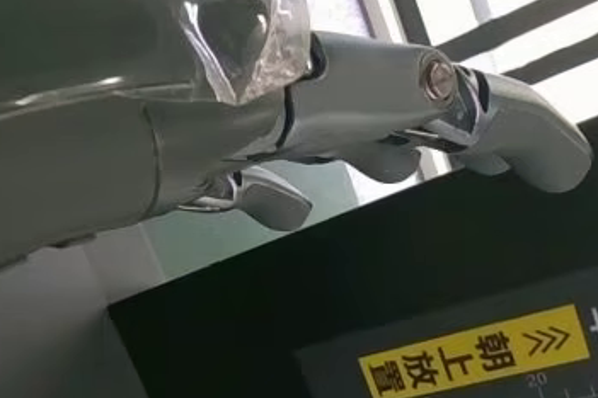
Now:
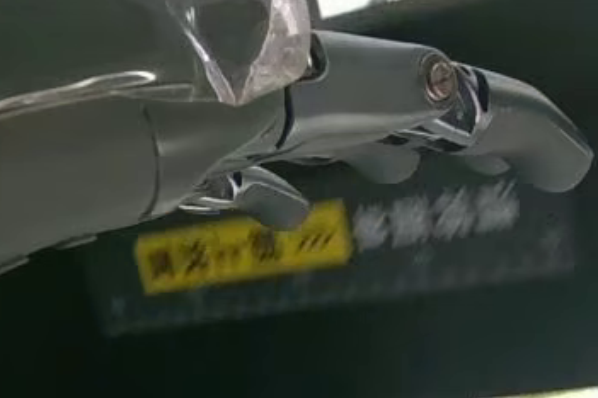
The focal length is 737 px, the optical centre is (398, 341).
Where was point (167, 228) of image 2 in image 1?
[387, 338]
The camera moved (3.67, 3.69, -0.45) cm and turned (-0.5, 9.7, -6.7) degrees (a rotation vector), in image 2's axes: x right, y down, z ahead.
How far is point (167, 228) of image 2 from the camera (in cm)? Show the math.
Match in image 1: (387, 338)
Lens distortion: small
With the camera's turn undone = (387, 338) rotated by (0.5, -9.7, 6.7) degrees = (262, 323)
Shift in x = 262 - 167 = 95 px
Pixels from centre = 262 - 398 = -136 px
Depth = (focal length * move right - pixels from centre * move ahead) / shift = (737 * 3.67 - (-136) * (-0.45)) / 95 = (2704.79 - 61.2) / 95 = 2643.59 / 95 = 27.8 cm
